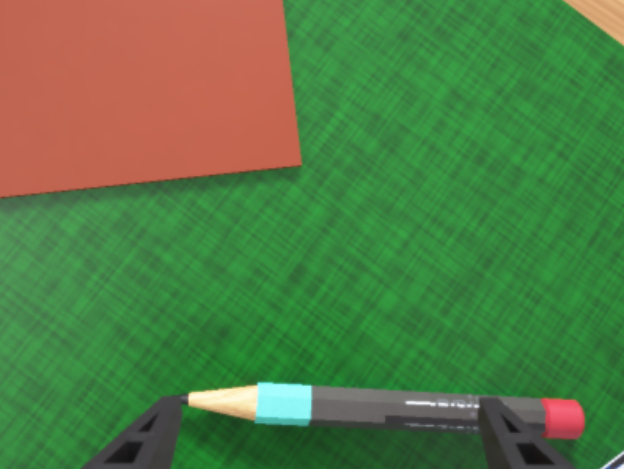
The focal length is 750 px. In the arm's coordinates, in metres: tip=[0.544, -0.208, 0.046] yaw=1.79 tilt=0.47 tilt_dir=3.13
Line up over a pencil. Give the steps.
Pencil: pixel (382, 409)
Spot straight below the gripper: (302, 362)
Error right in the picture ≈ 0.018 m
Error up in the picture ≈ -0.010 m
Picture right, in the arm's axes = (cos(yaw), sin(yaw)) = (cos(1.79), sin(1.79)) = (-0.217, 0.976)
Picture up, in the arm's axes = (-sin(yaw), cos(yaw)) = (-0.976, -0.217)
Move = error right × picture right + error up × picture up = 0.018 × (-0.217, 0.976) + (-0.010) × (-0.976, -0.217) = (0.006, 0.020) m
New position = tip + move = (0.544, -0.208) + (0.006, 0.020) = (0.550, -0.188) m
Distance to move = √(0.006² + 0.020²) = 0.021 m
Already lined up (within 0.02 m)? 0.021 ≥ 0.02, so no
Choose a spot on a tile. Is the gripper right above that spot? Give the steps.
Tile: pixel (109, 24)
Spot straight below the gripper: (302, 362)
Error right in the picture ≈ -0.050 m
Error up in the picture ≈ 0.084 m
Picture right, in the arm's axes = (cos(yaw), sin(yaw)) = (cos(1.79), sin(1.79)) = (-0.217, 0.976)
Picture up, in the arm's axes = (-sin(yaw), cos(yaw)) = (-0.976, -0.217)
Move = error right × picture right + error up × picture up = -0.050 × (-0.217, 0.976) + 0.084 × (-0.976, -0.217) = (-0.071, -0.067) m
New position = tip + move = (0.544, -0.208) + (-0.071, -0.067) = (0.473, -0.275) m
Distance to move = √((-0.071)² + (-0.067)²) = 0.098 m
Lined up (within 0.02 m)? 0.098 ≥ 0.02, so no
